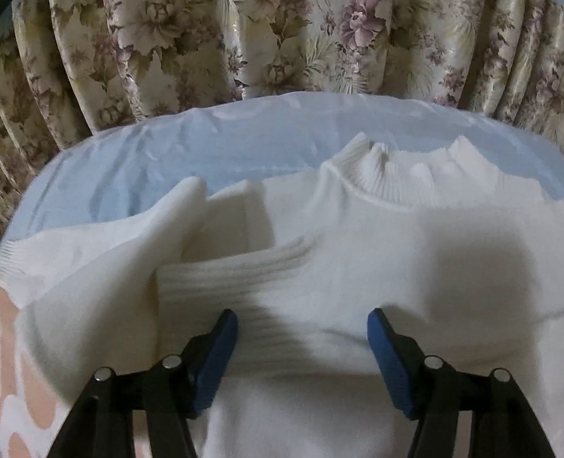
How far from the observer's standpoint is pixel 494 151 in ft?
0.753

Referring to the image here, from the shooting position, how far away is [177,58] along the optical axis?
0.401m

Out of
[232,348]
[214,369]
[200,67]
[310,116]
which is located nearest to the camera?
[214,369]

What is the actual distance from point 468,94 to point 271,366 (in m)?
0.699

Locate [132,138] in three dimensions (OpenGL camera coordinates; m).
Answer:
(-0.187, 0.114, -0.261)

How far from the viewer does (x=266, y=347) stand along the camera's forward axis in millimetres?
116

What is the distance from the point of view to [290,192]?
177 mm

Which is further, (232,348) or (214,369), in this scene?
(232,348)

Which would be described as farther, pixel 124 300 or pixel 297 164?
pixel 297 164

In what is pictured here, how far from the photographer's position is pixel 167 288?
10.3 centimetres

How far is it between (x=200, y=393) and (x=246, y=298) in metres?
0.062

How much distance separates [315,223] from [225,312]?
8.3 centimetres

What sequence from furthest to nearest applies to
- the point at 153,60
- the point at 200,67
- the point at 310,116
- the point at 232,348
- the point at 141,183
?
the point at 200,67, the point at 153,60, the point at 310,116, the point at 141,183, the point at 232,348

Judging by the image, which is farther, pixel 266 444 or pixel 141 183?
pixel 141 183

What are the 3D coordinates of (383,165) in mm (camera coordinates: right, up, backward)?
(85, 55, -198)

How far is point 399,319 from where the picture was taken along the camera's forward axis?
0.385 feet

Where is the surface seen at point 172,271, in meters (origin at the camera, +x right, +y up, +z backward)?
(-0.049, -0.018, -0.105)

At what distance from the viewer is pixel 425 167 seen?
0.193 meters

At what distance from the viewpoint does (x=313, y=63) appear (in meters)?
0.467

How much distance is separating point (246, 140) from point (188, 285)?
171 millimetres

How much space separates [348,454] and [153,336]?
108mm

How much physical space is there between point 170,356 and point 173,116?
30.5 centimetres

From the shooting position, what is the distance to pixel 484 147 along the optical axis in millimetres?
233
